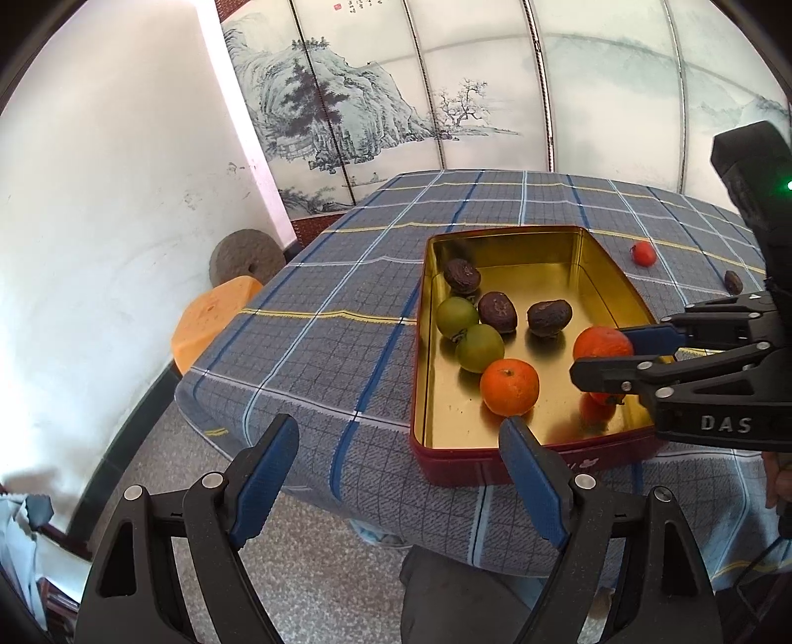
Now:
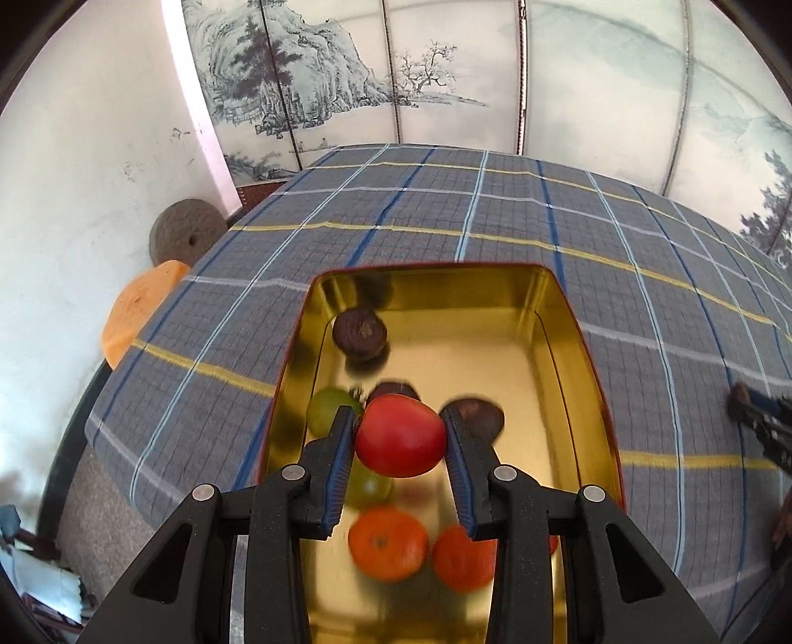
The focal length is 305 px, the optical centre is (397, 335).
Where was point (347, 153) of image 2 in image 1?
[409, 178]
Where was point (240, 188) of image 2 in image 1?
[295, 222]
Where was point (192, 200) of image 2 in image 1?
[251, 230]
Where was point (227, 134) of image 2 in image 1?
[281, 169]
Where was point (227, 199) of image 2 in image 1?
[282, 232]
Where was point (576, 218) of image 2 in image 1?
[602, 211]
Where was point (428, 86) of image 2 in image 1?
[466, 120]
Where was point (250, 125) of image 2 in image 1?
[304, 161]
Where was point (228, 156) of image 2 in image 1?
[283, 191]
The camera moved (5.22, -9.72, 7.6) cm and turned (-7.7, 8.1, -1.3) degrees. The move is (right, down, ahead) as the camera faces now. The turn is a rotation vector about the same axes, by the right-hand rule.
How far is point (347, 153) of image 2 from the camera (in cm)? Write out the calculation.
Same point in image 1: (409, 178)
Lens distortion: too large to triangulate
Depth by eye ≈ 54.8 cm
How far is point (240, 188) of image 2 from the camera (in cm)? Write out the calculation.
Same point in image 1: (295, 222)
Lens distortion: too large to triangulate
Depth by eye ≈ 139.3 cm
